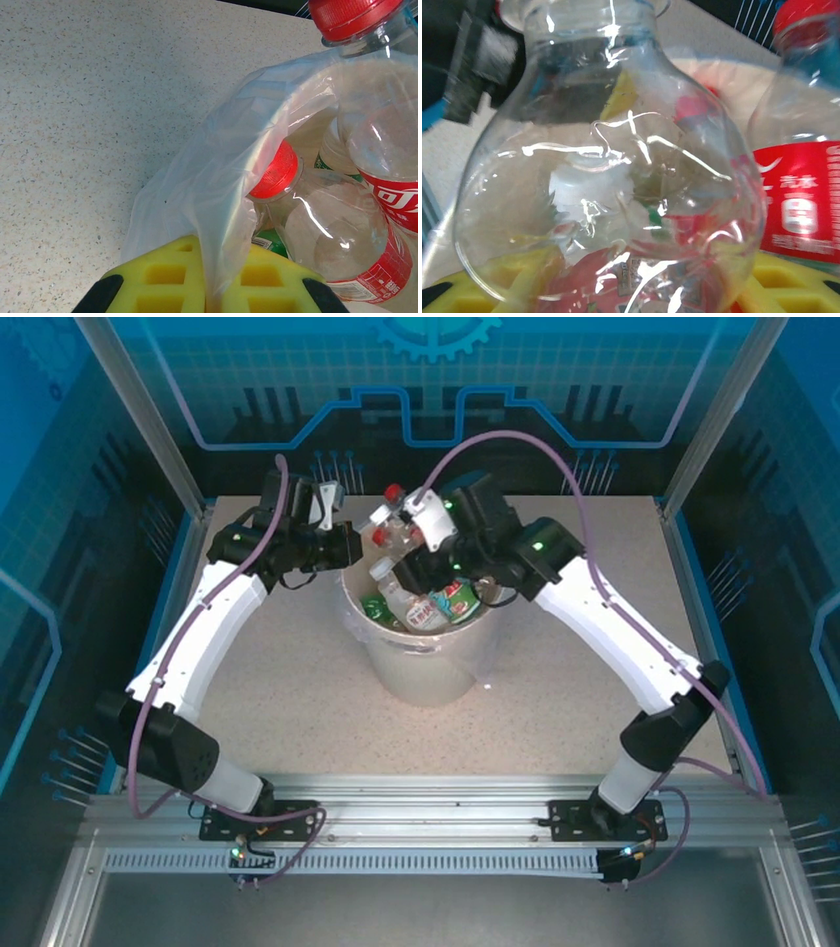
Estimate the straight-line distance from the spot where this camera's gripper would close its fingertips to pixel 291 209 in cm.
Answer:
4.7

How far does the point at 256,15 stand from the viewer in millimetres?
539

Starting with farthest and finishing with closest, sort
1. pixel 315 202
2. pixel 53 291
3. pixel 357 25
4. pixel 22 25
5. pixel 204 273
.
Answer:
pixel 22 25 > pixel 53 291 > pixel 315 202 > pixel 357 25 > pixel 204 273

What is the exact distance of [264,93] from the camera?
4.26 inches

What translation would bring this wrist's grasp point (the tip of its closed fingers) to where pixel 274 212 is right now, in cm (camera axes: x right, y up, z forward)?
(3.1, 0.7, 3.0)

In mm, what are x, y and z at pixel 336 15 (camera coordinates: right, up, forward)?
(46, 51, 91)

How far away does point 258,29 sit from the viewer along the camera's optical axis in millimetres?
533

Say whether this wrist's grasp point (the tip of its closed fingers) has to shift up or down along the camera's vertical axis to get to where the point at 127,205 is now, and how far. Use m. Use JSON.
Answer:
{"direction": "down", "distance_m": 0.033}

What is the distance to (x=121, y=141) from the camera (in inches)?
14.31

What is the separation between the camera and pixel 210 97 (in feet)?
1.457

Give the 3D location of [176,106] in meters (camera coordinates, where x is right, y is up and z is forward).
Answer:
(-0.052, 0.080, 0.412)

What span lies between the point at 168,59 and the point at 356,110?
0.366 m

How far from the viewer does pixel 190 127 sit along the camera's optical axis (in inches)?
16.31

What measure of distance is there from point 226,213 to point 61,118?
0.338 metres

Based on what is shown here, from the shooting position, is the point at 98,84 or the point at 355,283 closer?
the point at 355,283

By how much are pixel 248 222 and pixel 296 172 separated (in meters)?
0.046

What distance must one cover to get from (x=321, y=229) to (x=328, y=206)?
0.011m

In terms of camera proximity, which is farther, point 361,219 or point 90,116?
point 90,116

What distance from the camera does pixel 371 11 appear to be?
88 millimetres

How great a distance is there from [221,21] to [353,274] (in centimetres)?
49.5

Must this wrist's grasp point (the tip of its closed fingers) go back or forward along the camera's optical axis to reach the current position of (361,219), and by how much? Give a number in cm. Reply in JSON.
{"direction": "forward", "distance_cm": 2.8}

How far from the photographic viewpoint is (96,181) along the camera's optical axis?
0.337 meters

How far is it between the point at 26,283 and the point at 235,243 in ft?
1.065

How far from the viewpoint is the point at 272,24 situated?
1.817 feet

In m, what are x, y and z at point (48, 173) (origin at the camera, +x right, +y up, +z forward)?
(-0.202, -0.021, 0.317)

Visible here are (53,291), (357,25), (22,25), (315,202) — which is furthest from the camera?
(22,25)

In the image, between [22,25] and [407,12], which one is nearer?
[407,12]
